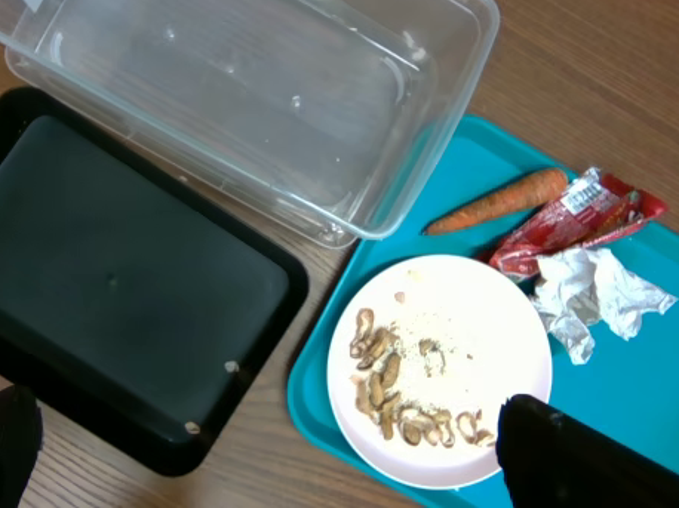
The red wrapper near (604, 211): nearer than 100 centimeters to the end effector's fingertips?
yep
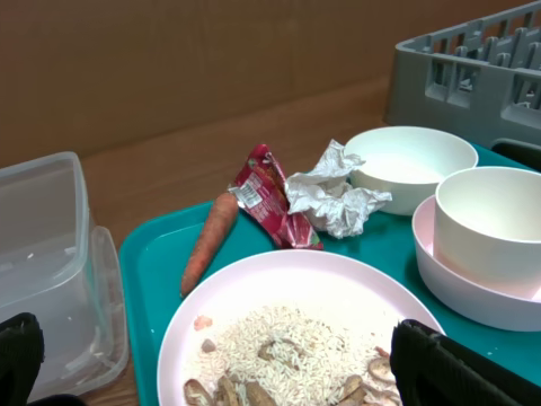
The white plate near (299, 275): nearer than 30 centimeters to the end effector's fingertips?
yep
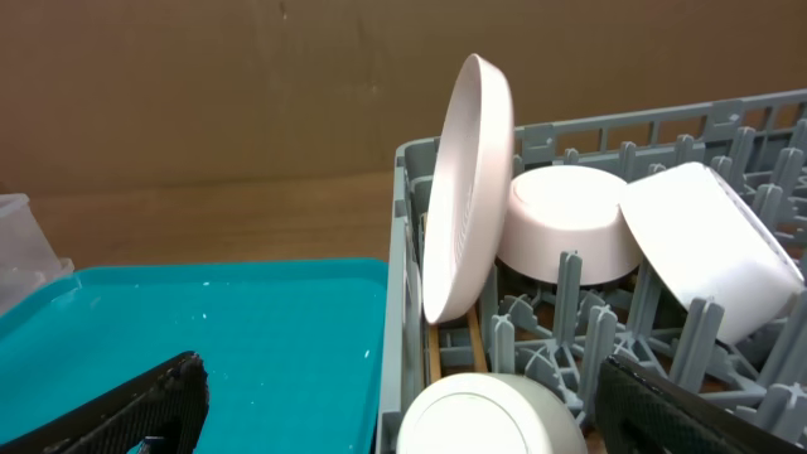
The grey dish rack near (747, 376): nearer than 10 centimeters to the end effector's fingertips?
nope
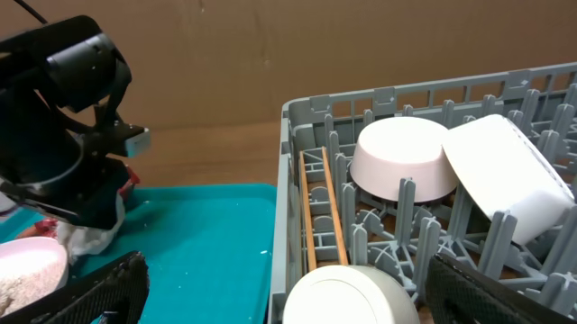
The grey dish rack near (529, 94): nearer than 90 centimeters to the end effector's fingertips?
yep
